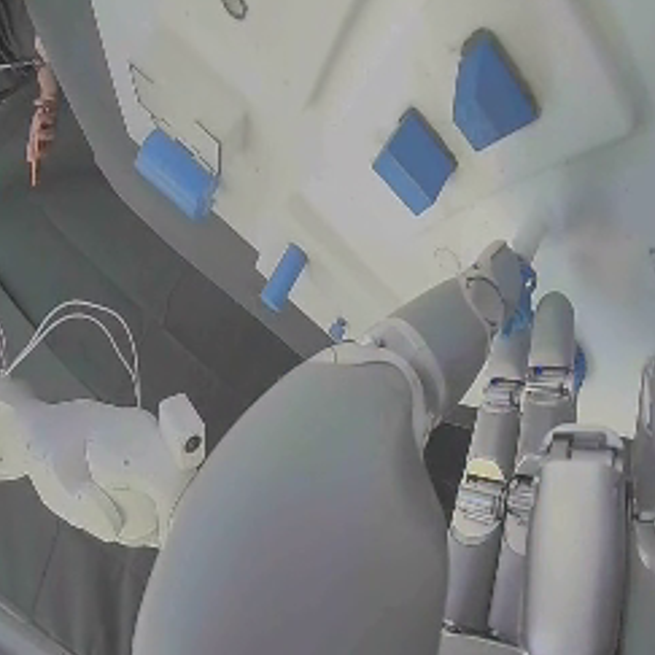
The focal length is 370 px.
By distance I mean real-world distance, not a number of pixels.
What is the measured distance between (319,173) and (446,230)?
2.80 inches

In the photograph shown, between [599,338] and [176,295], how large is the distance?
1421mm

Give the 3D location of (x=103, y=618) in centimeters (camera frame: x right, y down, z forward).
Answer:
(-91.6, 80.9, 110.9)

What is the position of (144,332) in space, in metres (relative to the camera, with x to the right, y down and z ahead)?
(-0.676, -0.007, 1.302)

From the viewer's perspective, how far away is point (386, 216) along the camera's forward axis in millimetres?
176

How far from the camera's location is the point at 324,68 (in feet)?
0.412

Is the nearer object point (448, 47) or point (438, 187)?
point (448, 47)

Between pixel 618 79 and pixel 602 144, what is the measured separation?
16 mm

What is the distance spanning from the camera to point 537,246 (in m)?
0.117

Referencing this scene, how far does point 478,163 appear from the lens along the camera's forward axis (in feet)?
0.361

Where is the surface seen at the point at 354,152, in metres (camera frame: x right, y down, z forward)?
(0.009, -0.061, 0.155)

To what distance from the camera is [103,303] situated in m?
1.260

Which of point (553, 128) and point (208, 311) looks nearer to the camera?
point (553, 128)

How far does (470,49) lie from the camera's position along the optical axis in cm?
8.2

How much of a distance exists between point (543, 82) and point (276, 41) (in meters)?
0.096

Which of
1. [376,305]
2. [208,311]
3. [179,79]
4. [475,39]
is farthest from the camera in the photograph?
[208,311]

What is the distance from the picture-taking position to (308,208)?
0.224 metres

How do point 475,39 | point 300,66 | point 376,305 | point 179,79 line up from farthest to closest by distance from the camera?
point 376,305 > point 179,79 > point 300,66 > point 475,39

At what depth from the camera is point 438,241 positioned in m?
0.165

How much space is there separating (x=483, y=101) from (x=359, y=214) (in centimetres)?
11.4

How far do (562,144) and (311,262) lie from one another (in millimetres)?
204

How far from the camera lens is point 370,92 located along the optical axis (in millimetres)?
123

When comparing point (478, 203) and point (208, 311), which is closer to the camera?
point (478, 203)
